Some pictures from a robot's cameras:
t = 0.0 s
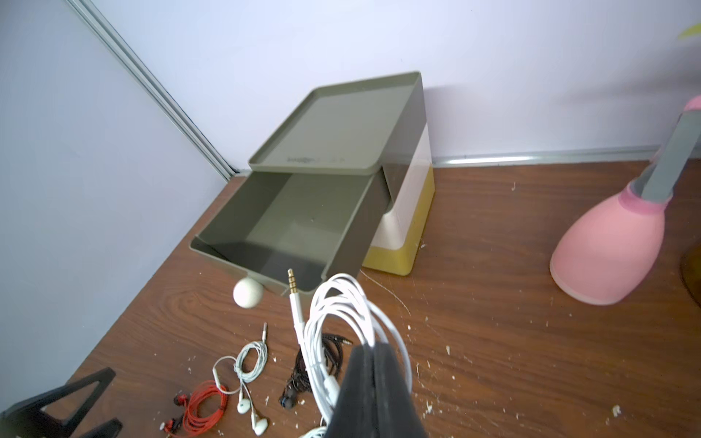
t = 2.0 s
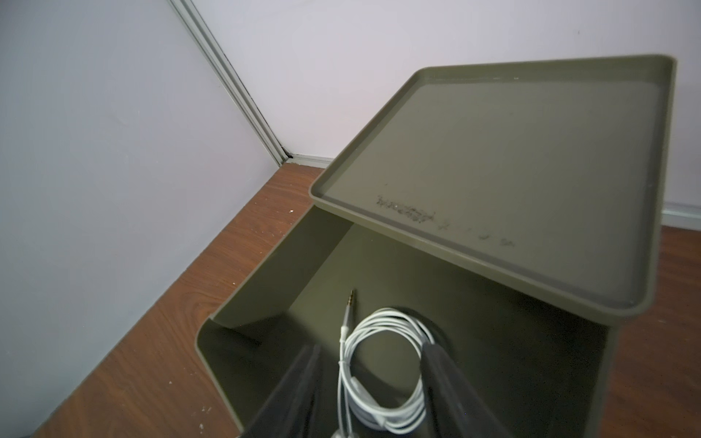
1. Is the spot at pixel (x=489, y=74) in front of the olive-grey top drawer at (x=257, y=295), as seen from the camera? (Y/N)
N
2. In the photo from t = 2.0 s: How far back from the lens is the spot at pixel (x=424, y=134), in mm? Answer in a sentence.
The z-distance from the camera to the spot at pixel (x=424, y=134) is 198 mm.
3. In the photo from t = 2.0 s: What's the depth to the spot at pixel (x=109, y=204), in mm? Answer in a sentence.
The distance from the camera to the spot at pixel (x=109, y=204) is 466 mm.
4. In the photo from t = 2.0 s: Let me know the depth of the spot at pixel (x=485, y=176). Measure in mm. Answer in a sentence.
The spot at pixel (x=485, y=176) is at a depth of 156 mm.
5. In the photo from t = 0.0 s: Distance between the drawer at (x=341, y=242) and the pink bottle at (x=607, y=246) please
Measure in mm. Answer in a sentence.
The distance separating the drawer at (x=341, y=242) and the pink bottle at (x=607, y=246) is roughly 271 mm.
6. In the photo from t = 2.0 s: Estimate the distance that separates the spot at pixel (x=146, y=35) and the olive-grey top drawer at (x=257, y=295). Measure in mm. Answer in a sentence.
From the spot at pixel (x=146, y=35) to the olive-grey top drawer at (x=257, y=295) it is 570 mm.
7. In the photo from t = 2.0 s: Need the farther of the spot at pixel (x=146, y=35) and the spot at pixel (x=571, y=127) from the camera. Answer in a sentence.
From the camera's viewpoint, the farther of the spot at pixel (x=146, y=35) and the spot at pixel (x=571, y=127) is the spot at pixel (x=146, y=35).
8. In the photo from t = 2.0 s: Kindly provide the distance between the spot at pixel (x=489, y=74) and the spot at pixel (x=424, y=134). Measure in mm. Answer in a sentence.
Taking depth into account, the spot at pixel (x=489, y=74) and the spot at pixel (x=424, y=134) are 84 mm apart.
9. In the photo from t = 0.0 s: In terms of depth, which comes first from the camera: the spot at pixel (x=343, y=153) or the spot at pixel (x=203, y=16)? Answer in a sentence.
Between the spot at pixel (x=343, y=153) and the spot at pixel (x=203, y=16), the one more in the foreground is the spot at pixel (x=343, y=153).
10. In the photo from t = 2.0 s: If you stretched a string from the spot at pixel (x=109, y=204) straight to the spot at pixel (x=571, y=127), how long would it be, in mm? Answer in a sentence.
The distance from the spot at pixel (x=109, y=204) to the spot at pixel (x=571, y=127) is 690 mm.
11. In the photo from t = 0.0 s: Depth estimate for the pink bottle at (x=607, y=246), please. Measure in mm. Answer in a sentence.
From the lens, the pink bottle at (x=607, y=246) is about 252 mm away.
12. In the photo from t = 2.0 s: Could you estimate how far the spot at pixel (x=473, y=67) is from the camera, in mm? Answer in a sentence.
The spot at pixel (x=473, y=67) appears at a camera distance of 221 mm.
